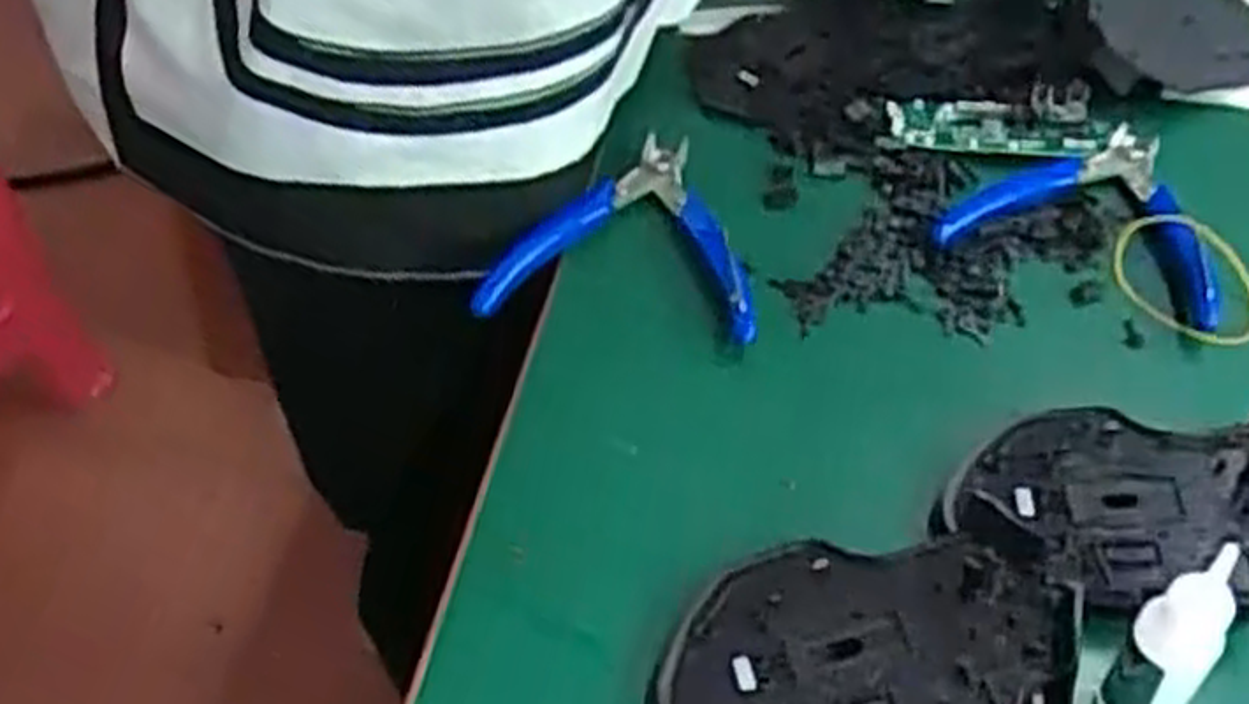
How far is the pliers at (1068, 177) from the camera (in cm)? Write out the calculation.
Opposite edges: (932, 224), (1220, 315)
True size parallel to the image plane ≈ 12.4 cm
Apparent size = √((1220 - 932)² + (315 - 224)²) = 302 px
Focal length ≈ 1290 px
Depth = focal length · true size / apparent size = 1290 · 12.4 / 302 = 53.0 cm
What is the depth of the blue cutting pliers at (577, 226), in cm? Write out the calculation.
Opposite edges: (469, 301), (753, 301)
True size parallel to the image plane ≈ 11.4 cm
Apparent size = 753 - 469 = 284 px
Depth = focal length · true size / apparent size = 1290 · 11.4 / 284 = 51.8 cm
